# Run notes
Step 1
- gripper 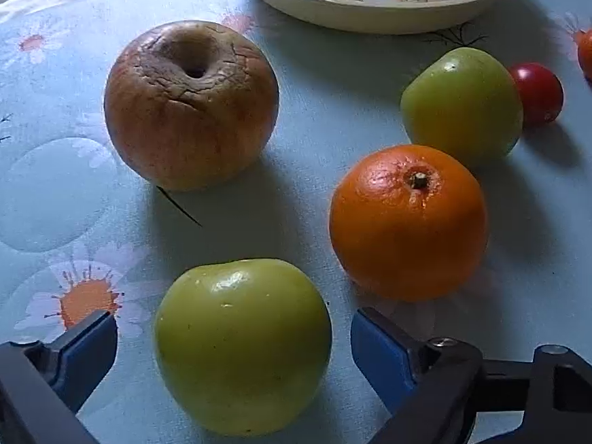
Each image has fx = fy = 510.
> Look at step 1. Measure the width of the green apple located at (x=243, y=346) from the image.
Roughly 51 mm.
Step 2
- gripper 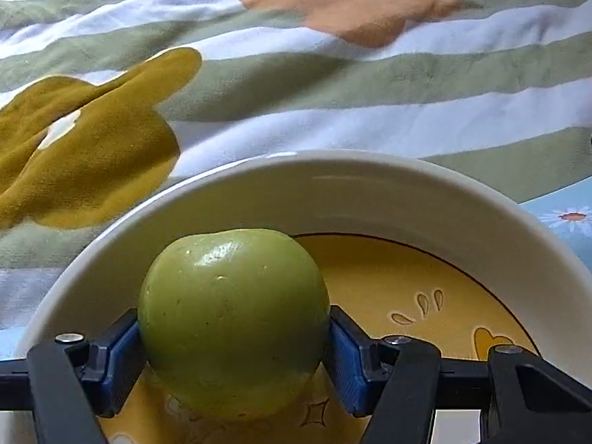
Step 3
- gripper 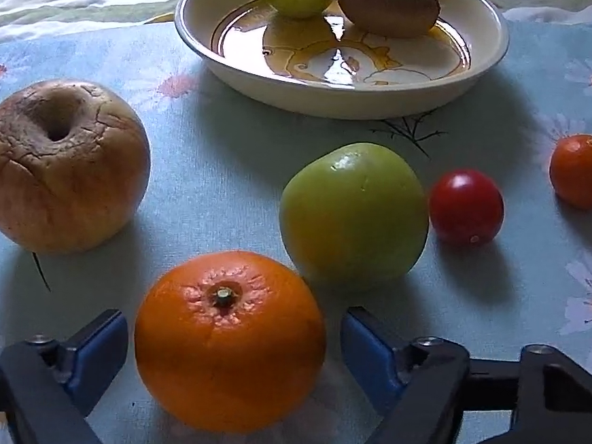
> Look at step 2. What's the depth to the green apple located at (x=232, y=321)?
Somewhere near 121 mm.
